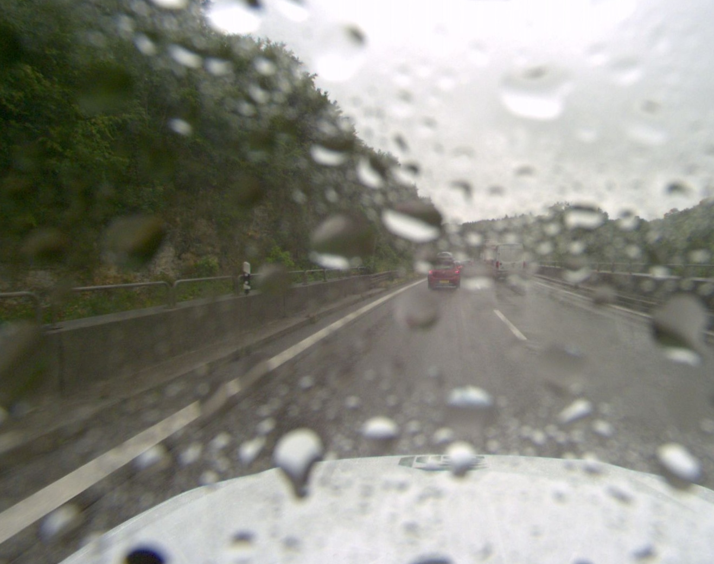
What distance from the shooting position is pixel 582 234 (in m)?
61.2

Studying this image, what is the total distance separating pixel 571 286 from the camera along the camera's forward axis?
85.9ft

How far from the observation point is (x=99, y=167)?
21881 mm

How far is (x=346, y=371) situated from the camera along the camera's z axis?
7.33m

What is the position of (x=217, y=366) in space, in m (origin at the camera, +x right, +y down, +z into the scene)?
(-1.91, 1.18, 8.02)

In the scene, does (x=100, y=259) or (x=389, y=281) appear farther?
(x=389, y=281)

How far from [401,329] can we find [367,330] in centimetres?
77

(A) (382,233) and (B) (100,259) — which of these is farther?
(A) (382,233)

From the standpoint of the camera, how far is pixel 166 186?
89.6ft

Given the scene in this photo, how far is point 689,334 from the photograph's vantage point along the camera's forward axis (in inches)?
374

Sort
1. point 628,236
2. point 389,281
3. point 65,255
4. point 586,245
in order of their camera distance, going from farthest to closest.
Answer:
point 628,236 → point 586,245 → point 389,281 → point 65,255

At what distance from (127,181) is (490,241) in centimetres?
4687

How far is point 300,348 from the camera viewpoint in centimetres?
958

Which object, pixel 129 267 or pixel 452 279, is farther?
pixel 452 279

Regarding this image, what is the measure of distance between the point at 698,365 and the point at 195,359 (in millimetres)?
7065

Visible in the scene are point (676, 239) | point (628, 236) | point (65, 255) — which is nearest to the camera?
point (65, 255)

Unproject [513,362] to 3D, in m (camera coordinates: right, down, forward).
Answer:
(2.33, 1.16, 7.51)

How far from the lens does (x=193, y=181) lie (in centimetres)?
2863

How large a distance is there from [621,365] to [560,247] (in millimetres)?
67304

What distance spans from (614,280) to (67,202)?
23.1 m

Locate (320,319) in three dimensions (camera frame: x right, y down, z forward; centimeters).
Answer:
(-81, 94, 1388)

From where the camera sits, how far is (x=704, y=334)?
9184 millimetres

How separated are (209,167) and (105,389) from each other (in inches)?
956
